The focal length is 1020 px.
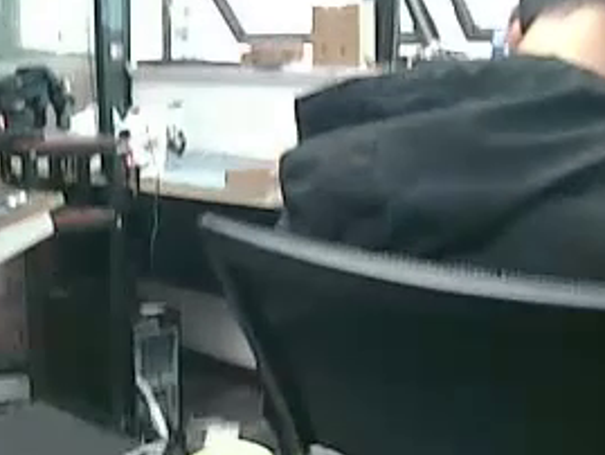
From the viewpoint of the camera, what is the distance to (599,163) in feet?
1.778

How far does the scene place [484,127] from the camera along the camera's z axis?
583mm

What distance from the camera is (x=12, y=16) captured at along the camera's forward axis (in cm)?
318.7

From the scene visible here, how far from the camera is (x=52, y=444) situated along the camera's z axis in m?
0.653
